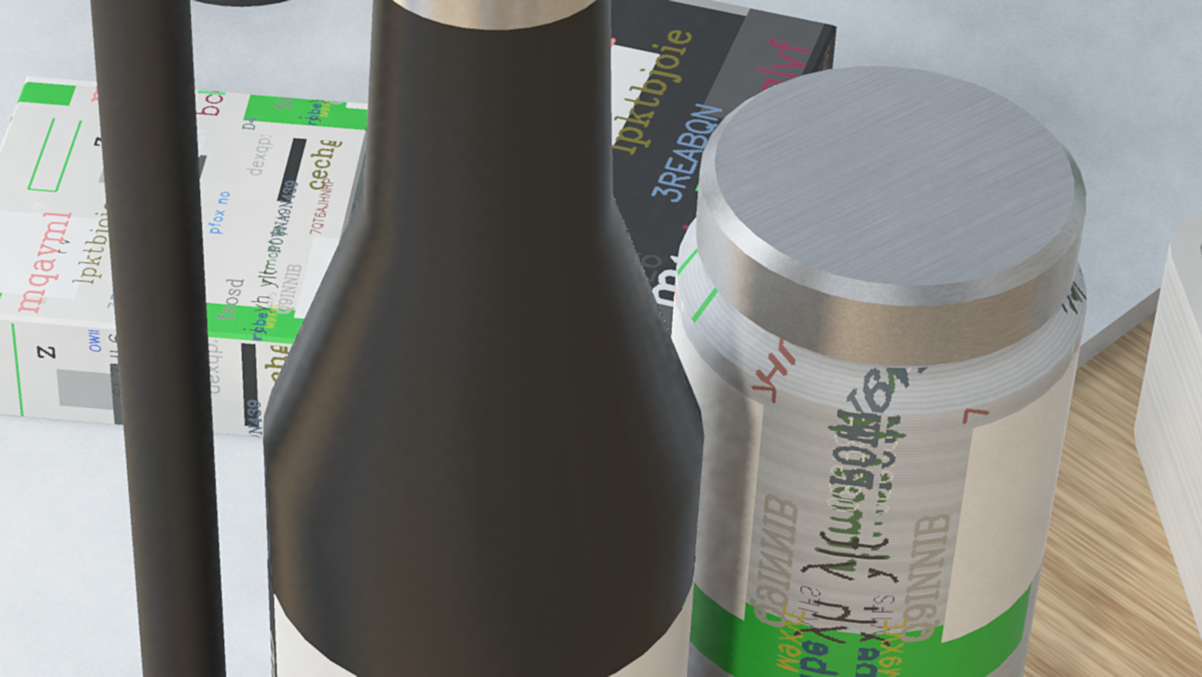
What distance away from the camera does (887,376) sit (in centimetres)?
46.1

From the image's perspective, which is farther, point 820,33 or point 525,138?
point 820,33

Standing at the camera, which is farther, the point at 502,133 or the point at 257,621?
the point at 257,621

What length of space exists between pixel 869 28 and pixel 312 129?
14.7 centimetres

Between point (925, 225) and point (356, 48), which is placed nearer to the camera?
point (925, 225)

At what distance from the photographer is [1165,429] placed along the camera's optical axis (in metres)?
0.631

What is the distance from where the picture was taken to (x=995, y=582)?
0.492 metres

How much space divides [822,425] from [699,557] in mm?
42

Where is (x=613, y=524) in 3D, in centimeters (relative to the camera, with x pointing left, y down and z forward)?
(-0.2, 2.4, 42.5)

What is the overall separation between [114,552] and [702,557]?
0.512 feet

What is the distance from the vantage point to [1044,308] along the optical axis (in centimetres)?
46.4

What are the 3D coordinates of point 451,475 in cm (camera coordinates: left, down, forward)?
(1.9, 1.7, 41.7)

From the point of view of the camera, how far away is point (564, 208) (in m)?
0.404

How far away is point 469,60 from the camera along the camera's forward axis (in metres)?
0.387

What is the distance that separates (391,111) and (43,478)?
24.7 cm

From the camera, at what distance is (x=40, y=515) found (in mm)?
617

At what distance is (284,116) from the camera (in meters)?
0.673
